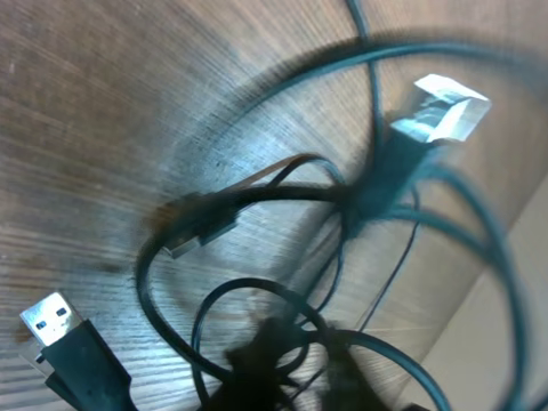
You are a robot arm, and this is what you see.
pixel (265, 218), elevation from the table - 0.0cm
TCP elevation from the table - 7.4cm
